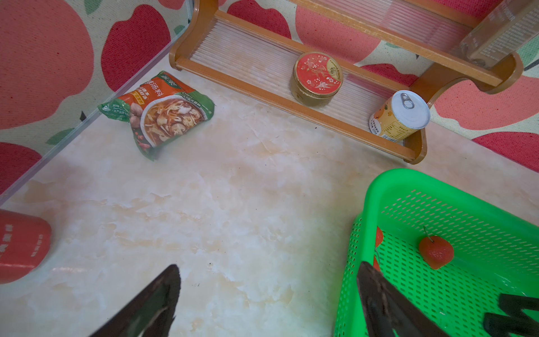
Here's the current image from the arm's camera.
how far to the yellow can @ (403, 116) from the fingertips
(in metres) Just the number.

0.359

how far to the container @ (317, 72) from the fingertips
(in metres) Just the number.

0.360

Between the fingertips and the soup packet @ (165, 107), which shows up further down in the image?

the fingertips

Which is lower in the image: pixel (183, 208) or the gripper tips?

the gripper tips

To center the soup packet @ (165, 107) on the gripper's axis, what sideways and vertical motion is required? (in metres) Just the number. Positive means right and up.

-0.162, 0.029

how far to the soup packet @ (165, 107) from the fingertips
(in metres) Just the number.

0.300

